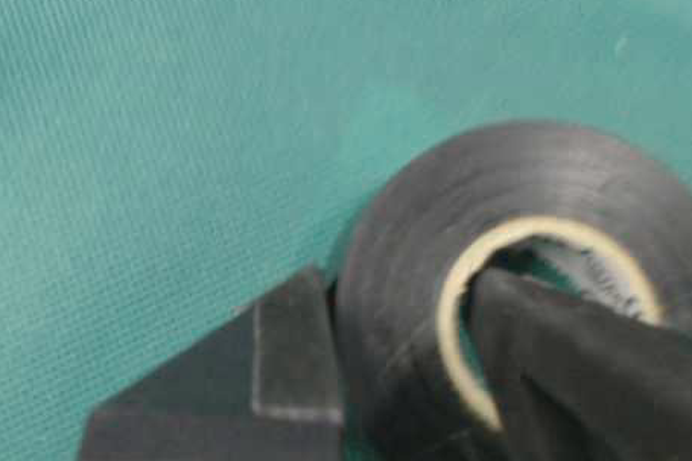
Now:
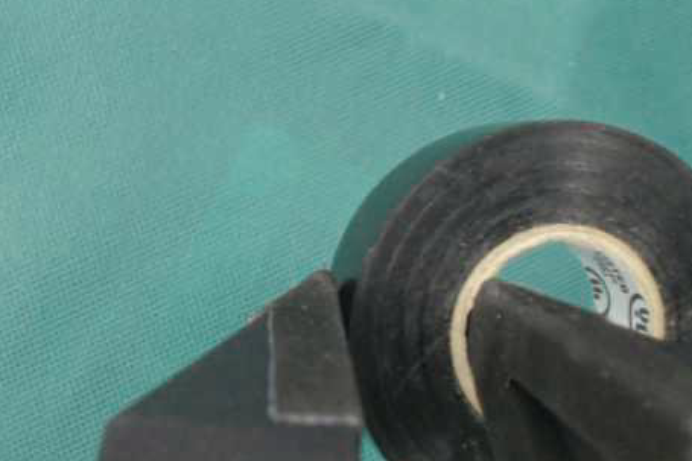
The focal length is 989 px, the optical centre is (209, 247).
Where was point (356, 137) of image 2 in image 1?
[509, 100]
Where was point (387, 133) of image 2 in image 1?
[549, 93]
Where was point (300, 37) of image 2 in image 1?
out of view
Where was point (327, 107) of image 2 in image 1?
[469, 61]
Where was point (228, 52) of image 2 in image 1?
out of view
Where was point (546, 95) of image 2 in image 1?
out of view
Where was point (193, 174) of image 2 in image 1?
[294, 152]
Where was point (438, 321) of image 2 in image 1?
moved
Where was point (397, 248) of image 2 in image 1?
moved
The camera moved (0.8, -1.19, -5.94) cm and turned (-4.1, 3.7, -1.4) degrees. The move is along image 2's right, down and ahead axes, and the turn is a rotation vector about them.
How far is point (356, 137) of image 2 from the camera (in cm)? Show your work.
Match in image 1: (509, 100)
Lens distortion: small
Corrected for the turn = (509, 100) rotated by (4.1, -3.7, 1.4) degrees = (448, 37)
Disparity in y = 37 - 137 = -100 px
Pixels from centre = 37 - 247 = -210 px
Depth = (focal length · move down - pixels from centre · move ahead) / disparity = (989 · (-1.19) - (-210) · (-5.94)) / (-100) = (-1176.91 - 1247.4) / (-100) = -2424.31 / (-100) = 24.2 cm
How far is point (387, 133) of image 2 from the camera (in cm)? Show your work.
Match in image 1: (549, 93)
Lens distortion: small
Corrected for the turn = (549, 93) rotated by (4.1, -3.7, 1.4) degrees = (488, 31)
Disparity in y = 31 - 133 = -102 px
Pixels from centre = 31 - 247 = -216 px
Depth = (focal length · move down - pixels from centre · move ahead) / disparity = (989 · (-1.19) - (-216) · (-5.94)) / (-102) = (-1176.91 - 1283.04) / (-102) = -2459.95 / (-102) = 24.1 cm
